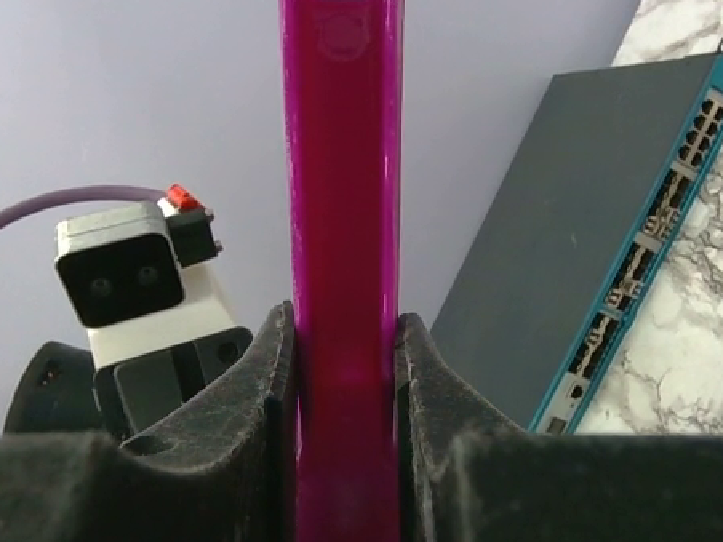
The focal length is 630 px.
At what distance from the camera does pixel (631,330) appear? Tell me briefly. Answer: Around 53.5 cm.
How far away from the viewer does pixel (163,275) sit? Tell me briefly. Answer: 24.8 cm.
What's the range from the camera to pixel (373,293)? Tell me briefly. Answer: The camera is 12.5 cm from pixel (373,293).
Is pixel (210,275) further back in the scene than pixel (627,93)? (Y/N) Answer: N
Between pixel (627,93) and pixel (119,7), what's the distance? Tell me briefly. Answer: Around 54.6 cm.
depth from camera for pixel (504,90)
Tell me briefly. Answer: About 77.9 cm from the camera.
